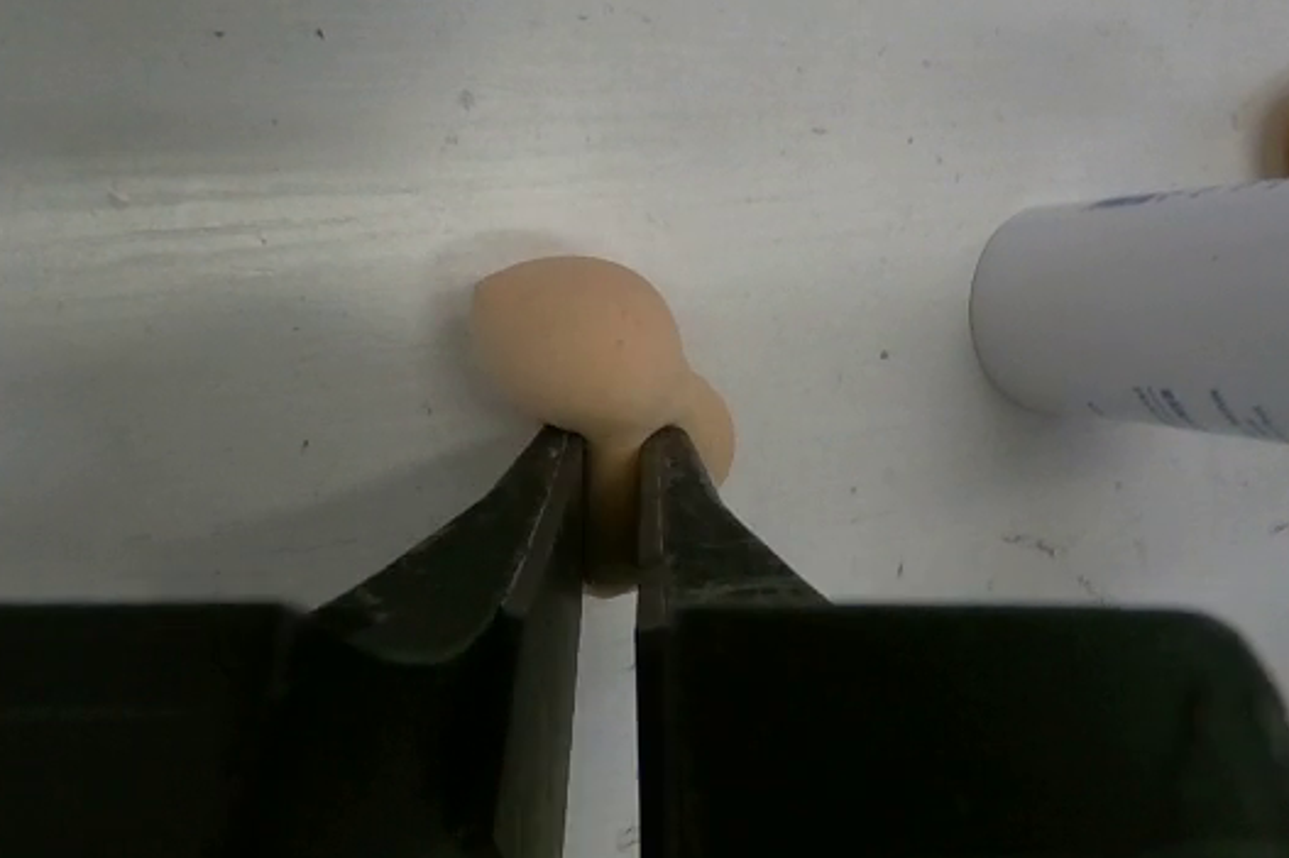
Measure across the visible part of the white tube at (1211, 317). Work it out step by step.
True size ≈ 4.1 cm
Edges: (1211, 189), (1211, 431)
Size in the image = 431 - 189 = 242 px
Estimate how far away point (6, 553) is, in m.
0.130
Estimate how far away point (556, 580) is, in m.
0.087
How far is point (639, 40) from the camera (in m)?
0.165
